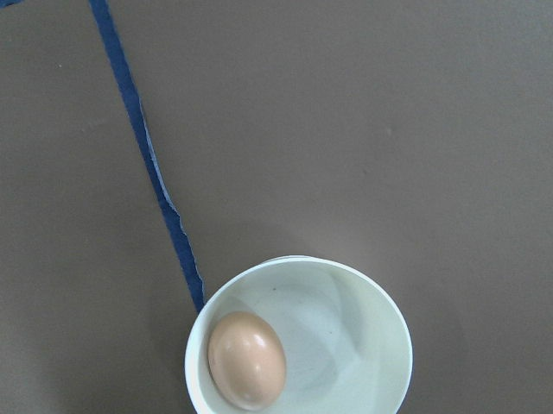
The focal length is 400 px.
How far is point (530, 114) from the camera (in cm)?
24.5
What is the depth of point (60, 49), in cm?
23.2
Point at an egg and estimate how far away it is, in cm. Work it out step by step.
Location: (246, 358)
Edges: (210, 370), (283, 351)
Size in pixels = √((283 - 210)² + (370 - 351)²) = 75 px
Real size ≈ 4.3 cm
Distance from the camera = focal length × real size / size in pixels = 400 × 4.3 / 75 = 22.9 cm
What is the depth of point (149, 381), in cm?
26.3
